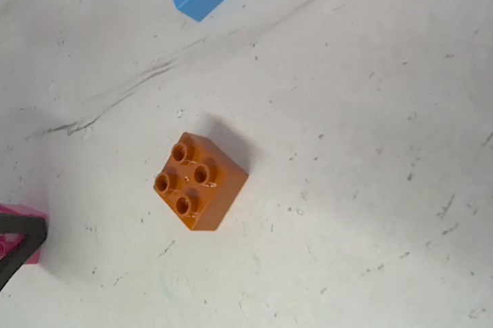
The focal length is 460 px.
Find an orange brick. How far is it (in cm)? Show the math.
Position in the image: (200, 180)
Opposite edges: (178, 216), (218, 148)
Size in the image = √((218 − 178)² + (216 − 148)²) = 79 px
Real size ≈ 3.5 cm
Distance = focal length × real size / size in the image = 460 × 3.5 / 79 = 20.4 cm
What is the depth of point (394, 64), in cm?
18.3
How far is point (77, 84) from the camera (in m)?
0.311
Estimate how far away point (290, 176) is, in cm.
20.3
